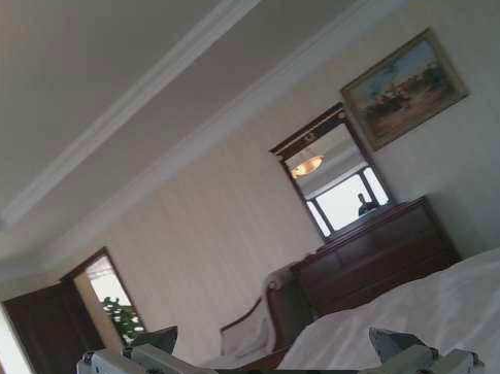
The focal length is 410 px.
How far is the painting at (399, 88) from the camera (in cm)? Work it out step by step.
True span: about 59.3 cm
Edge pixels: (382, 60), (421, 124)
Span in the image = sqrt((421 - 382)^2 + (124 - 60)^2) = 75 px
Depth = focal length * true span / span in the image = 410 * 59.3 / 75 = 324.2 cm
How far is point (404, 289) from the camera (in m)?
1.444
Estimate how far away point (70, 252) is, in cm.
479.7
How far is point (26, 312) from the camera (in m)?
4.305
